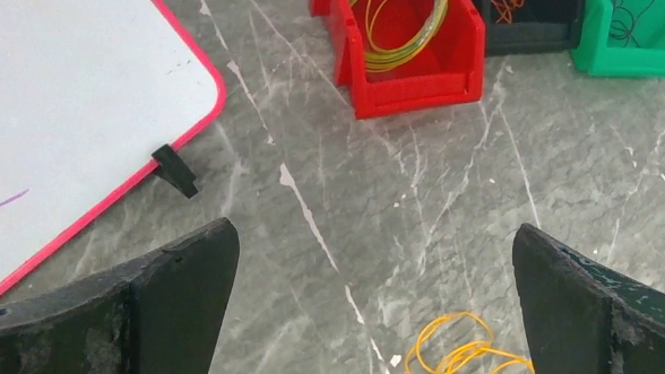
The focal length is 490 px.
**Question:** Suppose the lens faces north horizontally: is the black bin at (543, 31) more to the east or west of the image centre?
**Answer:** East.

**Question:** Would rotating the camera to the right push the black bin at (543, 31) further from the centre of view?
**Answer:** No.

